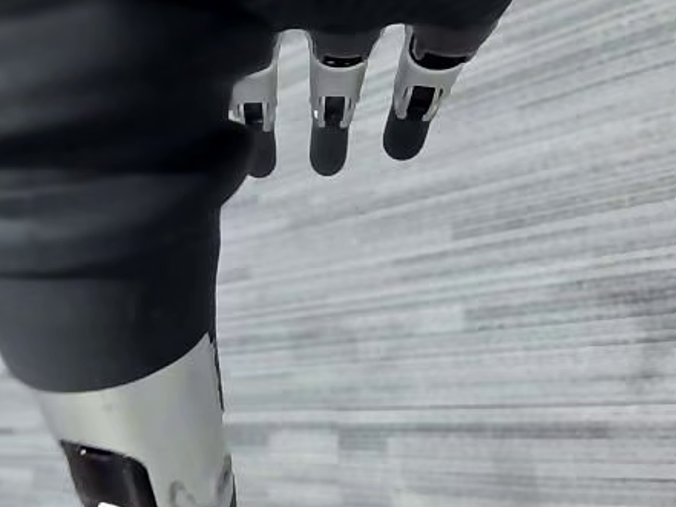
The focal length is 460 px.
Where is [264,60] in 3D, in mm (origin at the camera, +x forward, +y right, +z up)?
(64, -10, 27)

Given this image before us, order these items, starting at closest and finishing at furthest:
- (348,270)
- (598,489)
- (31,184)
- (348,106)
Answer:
(31,184) < (348,106) < (598,489) < (348,270)

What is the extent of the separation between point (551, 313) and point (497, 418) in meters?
0.132

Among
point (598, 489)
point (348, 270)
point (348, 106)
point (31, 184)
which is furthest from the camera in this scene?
point (348, 270)

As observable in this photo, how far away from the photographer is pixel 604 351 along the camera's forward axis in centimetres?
52.6

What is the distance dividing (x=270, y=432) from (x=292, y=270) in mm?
239

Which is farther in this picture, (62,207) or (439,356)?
(439,356)

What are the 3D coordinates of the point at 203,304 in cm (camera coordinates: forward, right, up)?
(6.3, -1.9, -0.7)

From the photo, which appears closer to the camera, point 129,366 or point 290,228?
point 129,366

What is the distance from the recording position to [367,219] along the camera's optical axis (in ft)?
2.222

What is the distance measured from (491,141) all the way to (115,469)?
640 millimetres

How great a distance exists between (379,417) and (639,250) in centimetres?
34.1

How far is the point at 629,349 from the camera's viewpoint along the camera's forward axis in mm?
519

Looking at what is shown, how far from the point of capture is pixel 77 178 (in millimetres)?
47

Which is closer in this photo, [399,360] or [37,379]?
[37,379]

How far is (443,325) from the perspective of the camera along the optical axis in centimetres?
59.3

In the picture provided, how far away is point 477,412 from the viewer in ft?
1.818

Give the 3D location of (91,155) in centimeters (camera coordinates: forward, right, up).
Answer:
(4.6, -2.6, 1.1)

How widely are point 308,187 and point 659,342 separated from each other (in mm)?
471

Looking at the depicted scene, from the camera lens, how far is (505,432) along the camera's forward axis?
53.9cm

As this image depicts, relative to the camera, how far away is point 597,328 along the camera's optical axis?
534mm

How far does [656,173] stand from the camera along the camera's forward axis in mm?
552

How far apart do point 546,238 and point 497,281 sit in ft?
0.236
